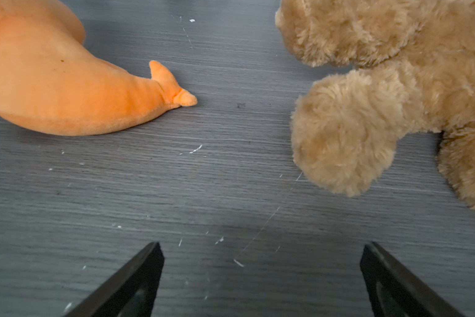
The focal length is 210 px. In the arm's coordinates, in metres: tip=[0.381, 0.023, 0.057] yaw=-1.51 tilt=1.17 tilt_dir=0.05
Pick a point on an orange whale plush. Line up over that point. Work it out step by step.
Orange whale plush: pixel (54, 90)
Going straight down, the gripper lands at: (265, 270)
Gap right in the picture ≈ -0.147 m
Gap up in the picture ≈ 0.088 m
Picture right, in the arm's axes = (cos(yaw), sin(yaw)) = (cos(-1.51), sin(-1.51)) = (0.061, -0.998)
Picture up, in the arm's axes = (-sin(yaw), cos(yaw)) = (0.998, 0.061)
Move = gap right · picture right + gap up · picture up = -0.147 · (0.061, -0.998) + 0.088 · (0.998, 0.061) = (0.079, 0.152) m
Goal = tip + move = (0.381, 0.023) + (0.079, 0.152) = (0.460, 0.175) m
Length of the move = √(0.079² + 0.152²) = 0.171 m
Lined up before the move (within 0.02 m)? 0.171 ≥ 0.02, so no
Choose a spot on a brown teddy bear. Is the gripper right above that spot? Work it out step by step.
Brown teddy bear: pixel (459, 68)
Going straight down, the gripper lands at: (265, 270)
Gap right in the picture ≈ 0.133 m
Gap up in the picture ≈ 0.105 m
Picture right, in the arm's axes = (cos(yaw), sin(yaw)) = (cos(-1.51), sin(-1.51)) = (0.061, -0.998)
Picture up, in the arm's axes = (-sin(yaw), cos(yaw)) = (0.998, 0.061)
Move = gap right · picture right + gap up · picture up = 0.133 · (0.061, -0.998) + 0.105 · (0.998, 0.061) = (0.113, -0.126) m
Goal = tip + move = (0.381, 0.023) + (0.113, -0.126) = (0.494, -0.103) m
Length of the move = √(0.113² + (-0.126)²) = 0.169 m
Lined up (within 0.02 m)? 0.169 ≥ 0.02, so no
